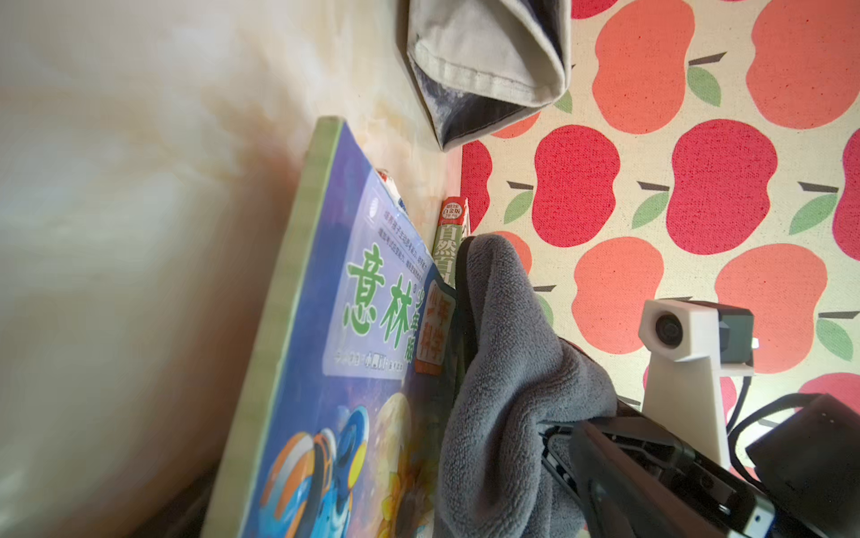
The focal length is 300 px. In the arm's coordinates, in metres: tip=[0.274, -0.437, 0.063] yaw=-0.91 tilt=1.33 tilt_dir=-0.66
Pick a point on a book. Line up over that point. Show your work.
Book: pixel (329, 462)
Going straight down, the gripper lands at: (376, 424)
Gap right in the picture ≈ -0.024 m
Gap up in the picture ≈ 0.008 m, ignoring height (the point only appears below the landing spot because of the viewpoint)
Picture right, in the arm's axes = (cos(yaw), sin(yaw)) = (cos(-0.91), sin(-0.91)) = (0.614, -0.790)
Picture up, in the arm's axes = (-sin(yaw), cos(yaw)) = (0.790, 0.614)
Move = gap right × picture right + gap up × picture up = -0.024 × (0.614, -0.790) + 0.008 × (0.790, 0.614) = (-0.008, 0.024) m
Target = tip + move = (0.274, -0.437) + (-0.008, 0.024) = (0.266, -0.413) m
Distance to move = √((-0.008)² + 0.024²) = 0.025 m
Lined up already (within 0.02 m)? 0.025 ≥ 0.02, so no
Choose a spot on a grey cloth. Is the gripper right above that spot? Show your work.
Grey cloth: pixel (530, 382)
Going straight down, the gripper lands at: (376, 424)
Gap right in the picture ≈ 0.068 m
Gap up in the picture ≈ -0.020 m, ignoring height (the point only appears above the landing spot because of the viewpoint)
Picture right, in the arm's axes = (cos(yaw), sin(yaw)) = (cos(-0.91), sin(-0.91)) = (0.614, -0.790)
Picture up, in the arm's axes = (-sin(yaw), cos(yaw)) = (0.790, 0.614)
Move = gap right × picture right + gap up × picture up = 0.068 × (0.614, -0.790) + (-0.020) × (0.790, 0.614) = (0.026, -0.066) m
Target = tip + move = (0.274, -0.437) + (0.026, -0.066) = (0.300, -0.503) m
Distance to move = √(0.026² + (-0.066)²) = 0.071 m
Lined up (within 0.02 m)? 0.071 ≥ 0.02, so no
